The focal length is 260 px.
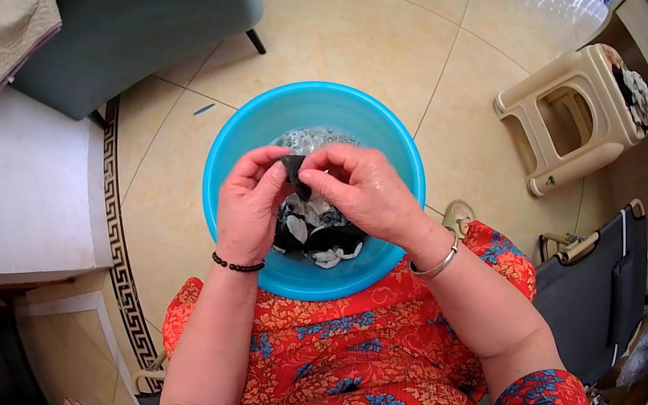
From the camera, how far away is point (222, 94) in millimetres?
810

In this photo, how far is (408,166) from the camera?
0.421 metres

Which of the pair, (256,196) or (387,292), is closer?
(256,196)

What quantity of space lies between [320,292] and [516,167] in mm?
799

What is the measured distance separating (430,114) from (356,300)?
0.650 meters

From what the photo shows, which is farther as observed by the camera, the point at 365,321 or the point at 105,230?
the point at 105,230

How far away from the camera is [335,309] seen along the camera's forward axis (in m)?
0.393

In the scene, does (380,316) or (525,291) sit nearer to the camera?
(525,291)

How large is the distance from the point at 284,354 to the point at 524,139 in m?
0.997

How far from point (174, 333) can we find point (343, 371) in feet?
0.776

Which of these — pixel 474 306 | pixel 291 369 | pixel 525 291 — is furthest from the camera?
pixel 291 369

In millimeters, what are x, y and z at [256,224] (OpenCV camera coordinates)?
(-63, 20, 238)

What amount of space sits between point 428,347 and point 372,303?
12.0 cm

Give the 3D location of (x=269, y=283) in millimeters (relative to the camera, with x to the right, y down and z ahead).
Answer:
(-87, 130, 406)

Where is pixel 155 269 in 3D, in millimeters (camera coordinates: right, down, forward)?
(-574, 225, 747)

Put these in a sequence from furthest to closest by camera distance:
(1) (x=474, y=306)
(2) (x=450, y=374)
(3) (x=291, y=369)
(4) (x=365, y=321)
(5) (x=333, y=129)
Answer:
1. (5) (x=333, y=129)
2. (4) (x=365, y=321)
3. (3) (x=291, y=369)
4. (2) (x=450, y=374)
5. (1) (x=474, y=306)

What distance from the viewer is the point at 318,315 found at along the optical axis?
382 mm

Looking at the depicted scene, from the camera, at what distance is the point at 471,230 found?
423 mm

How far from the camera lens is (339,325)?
40.5 centimetres

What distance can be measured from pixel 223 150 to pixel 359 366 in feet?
1.356

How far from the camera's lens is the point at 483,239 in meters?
0.384

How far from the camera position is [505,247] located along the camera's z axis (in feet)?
0.998

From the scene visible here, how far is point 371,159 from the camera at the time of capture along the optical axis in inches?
8.78
